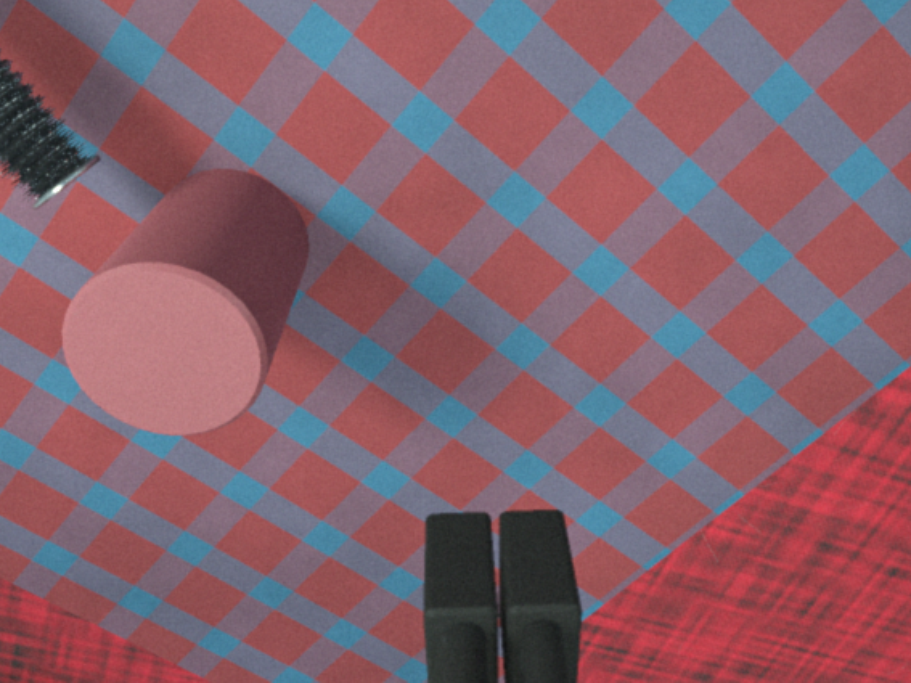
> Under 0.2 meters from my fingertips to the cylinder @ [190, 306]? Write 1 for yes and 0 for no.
1
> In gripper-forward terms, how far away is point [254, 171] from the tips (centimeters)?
It's 13 centimeters.
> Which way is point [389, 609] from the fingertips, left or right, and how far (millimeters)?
Best guess: 27 millimeters left.
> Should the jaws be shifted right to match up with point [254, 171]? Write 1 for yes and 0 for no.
0
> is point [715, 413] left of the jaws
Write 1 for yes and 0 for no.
0
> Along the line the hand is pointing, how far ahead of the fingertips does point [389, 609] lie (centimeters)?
About 13 centimeters along the axis.
